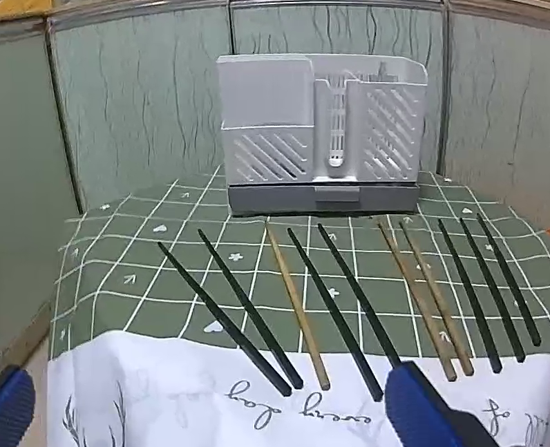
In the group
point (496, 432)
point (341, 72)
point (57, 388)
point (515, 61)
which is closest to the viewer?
point (496, 432)

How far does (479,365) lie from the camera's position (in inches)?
11.71

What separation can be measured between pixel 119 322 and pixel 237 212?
21.9 cm

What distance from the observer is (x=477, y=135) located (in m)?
0.848

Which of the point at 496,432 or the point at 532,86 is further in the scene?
the point at 532,86

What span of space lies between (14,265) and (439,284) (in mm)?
841

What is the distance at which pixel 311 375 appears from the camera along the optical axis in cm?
29.6

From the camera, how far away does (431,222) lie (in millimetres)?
500

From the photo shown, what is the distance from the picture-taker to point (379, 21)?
0.785 metres

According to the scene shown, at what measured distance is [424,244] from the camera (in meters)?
0.454

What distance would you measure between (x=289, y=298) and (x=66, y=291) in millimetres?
245

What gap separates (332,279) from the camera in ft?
1.311

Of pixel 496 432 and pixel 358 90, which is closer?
pixel 496 432

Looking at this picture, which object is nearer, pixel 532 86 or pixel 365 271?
pixel 365 271

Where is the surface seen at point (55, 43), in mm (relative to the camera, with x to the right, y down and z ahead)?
(-509, -447, 863)

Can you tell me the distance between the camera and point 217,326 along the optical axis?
1.126 ft

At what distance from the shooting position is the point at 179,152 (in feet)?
3.169

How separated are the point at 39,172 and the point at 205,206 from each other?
0.585 metres

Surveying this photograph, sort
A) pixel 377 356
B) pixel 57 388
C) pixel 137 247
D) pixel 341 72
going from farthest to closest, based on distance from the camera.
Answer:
pixel 341 72, pixel 137 247, pixel 57 388, pixel 377 356

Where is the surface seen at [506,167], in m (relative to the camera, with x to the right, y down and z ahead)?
(0.535, -0.134, 0.868)

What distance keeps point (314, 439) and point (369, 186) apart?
1.065 ft

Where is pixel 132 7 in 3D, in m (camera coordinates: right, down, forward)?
(-0.296, -0.484, 0.817)

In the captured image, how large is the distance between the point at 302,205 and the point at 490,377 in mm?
294
